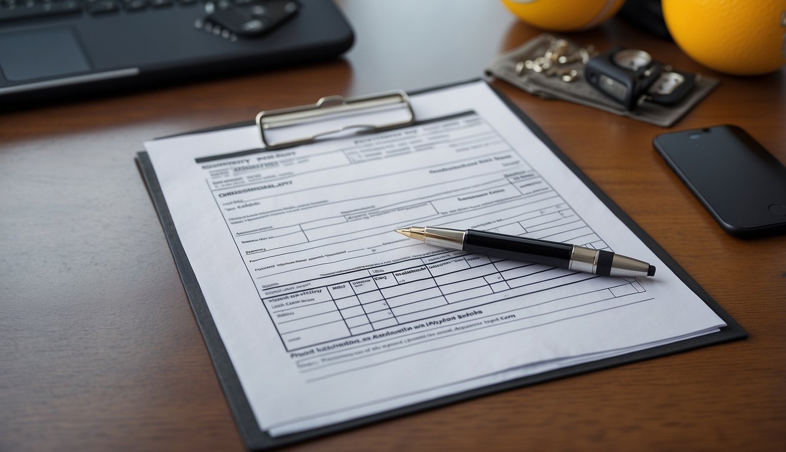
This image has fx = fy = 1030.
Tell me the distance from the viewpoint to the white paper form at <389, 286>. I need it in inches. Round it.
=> about 18in
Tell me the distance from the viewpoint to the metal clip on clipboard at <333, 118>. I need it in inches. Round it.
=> about 22in
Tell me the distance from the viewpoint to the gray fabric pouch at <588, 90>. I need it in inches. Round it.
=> about 23in
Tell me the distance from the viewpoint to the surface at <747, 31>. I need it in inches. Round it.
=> about 22in
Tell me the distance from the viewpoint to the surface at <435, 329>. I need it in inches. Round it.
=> about 17in
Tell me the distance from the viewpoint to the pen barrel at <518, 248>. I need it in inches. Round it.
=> about 19in
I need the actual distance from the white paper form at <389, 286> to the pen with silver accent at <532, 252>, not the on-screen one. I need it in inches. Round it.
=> about 3in
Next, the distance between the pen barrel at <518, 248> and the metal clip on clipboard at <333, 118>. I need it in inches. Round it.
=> about 6in
